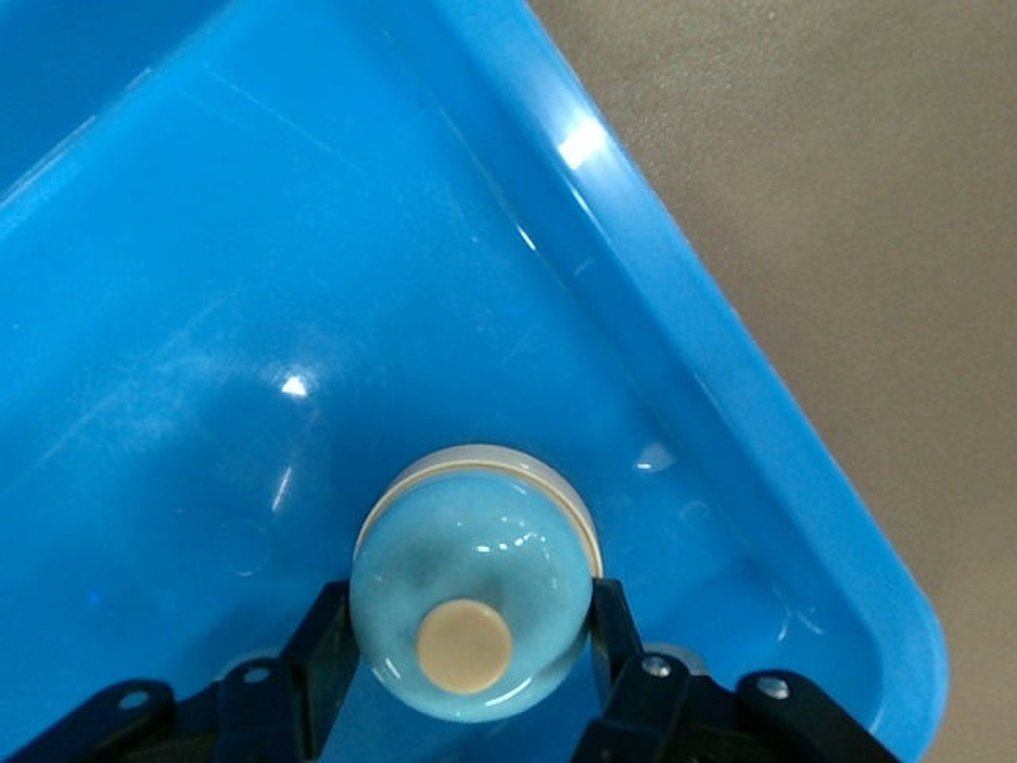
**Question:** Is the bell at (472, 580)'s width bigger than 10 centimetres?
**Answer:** nope

